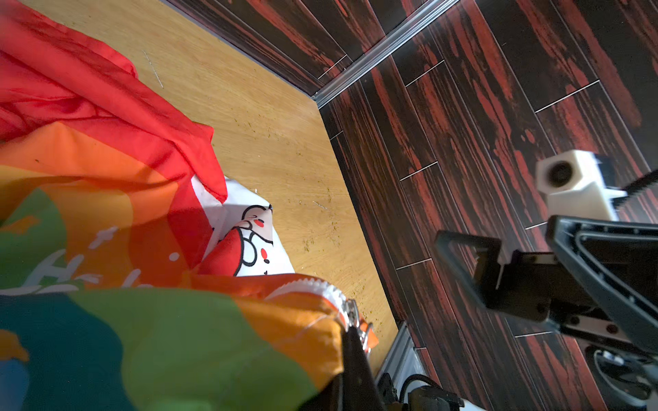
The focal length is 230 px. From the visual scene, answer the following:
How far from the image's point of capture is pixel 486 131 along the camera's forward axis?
22.58 inches

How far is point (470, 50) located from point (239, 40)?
0.56 m

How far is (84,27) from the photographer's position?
0.26 meters

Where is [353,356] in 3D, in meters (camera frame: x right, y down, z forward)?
(0.004, 0.044, 0.073)

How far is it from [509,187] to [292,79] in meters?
0.64

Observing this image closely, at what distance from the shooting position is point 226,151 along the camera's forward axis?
36.9 cm

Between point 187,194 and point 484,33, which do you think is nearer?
point 187,194

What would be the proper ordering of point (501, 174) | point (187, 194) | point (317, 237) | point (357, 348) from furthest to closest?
point (501, 174)
point (317, 237)
point (187, 194)
point (357, 348)

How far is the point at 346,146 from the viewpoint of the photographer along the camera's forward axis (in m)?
0.76

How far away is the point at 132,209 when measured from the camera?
0.19m

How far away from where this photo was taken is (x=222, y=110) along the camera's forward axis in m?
0.39

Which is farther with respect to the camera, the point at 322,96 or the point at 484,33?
the point at 322,96

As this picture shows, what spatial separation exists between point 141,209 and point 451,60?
2.368ft

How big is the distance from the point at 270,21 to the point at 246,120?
23.1cm

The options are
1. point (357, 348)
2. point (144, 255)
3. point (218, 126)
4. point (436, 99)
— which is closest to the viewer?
point (357, 348)

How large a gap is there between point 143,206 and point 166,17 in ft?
1.14

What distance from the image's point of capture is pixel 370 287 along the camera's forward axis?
1.973 ft

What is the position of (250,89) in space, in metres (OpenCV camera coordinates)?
(-0.187, -0.234, 0.480)

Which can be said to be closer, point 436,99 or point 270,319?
point 270,319

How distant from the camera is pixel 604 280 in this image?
135mm

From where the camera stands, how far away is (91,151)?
0.20m

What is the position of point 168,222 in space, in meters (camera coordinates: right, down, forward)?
(-0.172, 0.012, 0.232)

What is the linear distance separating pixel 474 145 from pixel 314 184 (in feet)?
1.36
